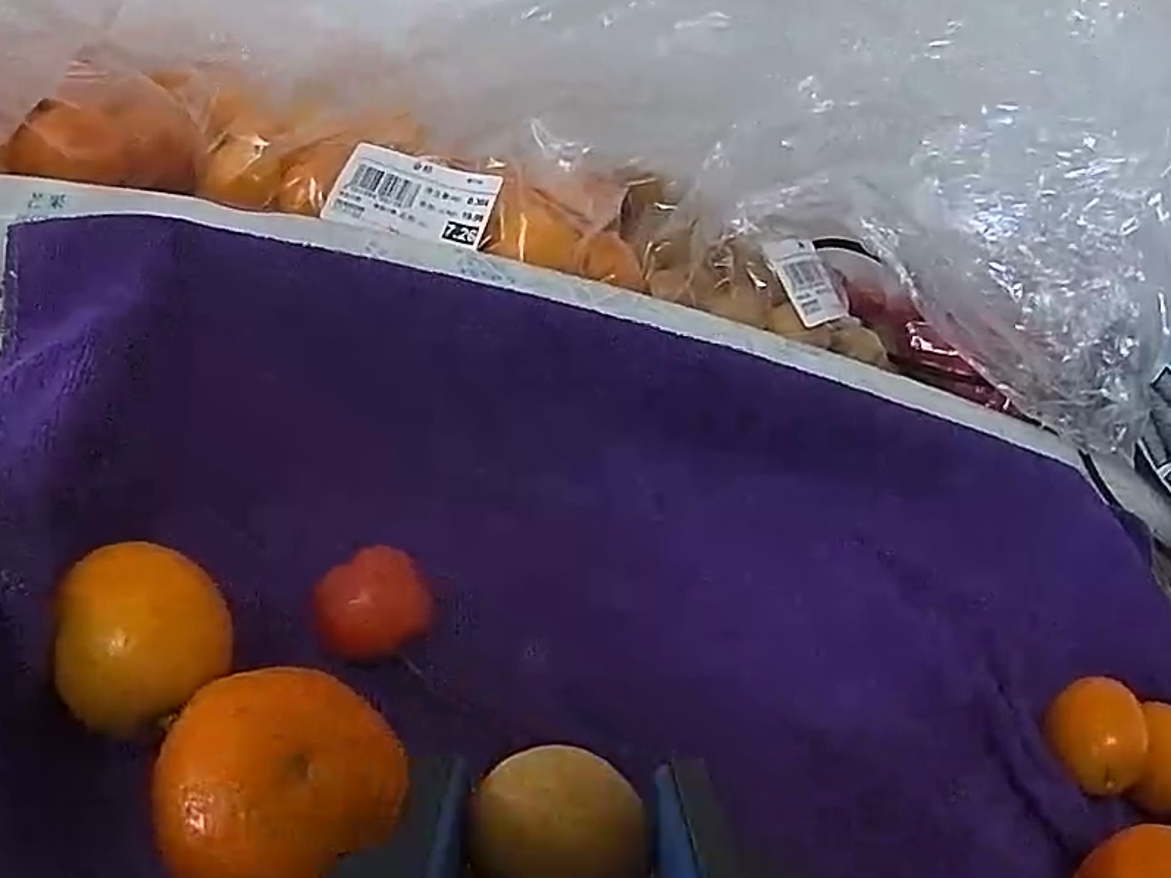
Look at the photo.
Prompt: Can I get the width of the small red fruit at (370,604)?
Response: ~2.3 cm

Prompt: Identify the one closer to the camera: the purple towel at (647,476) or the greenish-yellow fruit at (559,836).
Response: The greenish-yellow fruit

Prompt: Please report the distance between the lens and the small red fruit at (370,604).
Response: ~16.5 cm

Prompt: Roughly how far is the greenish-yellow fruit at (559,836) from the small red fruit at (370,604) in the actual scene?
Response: ~7.0 cm

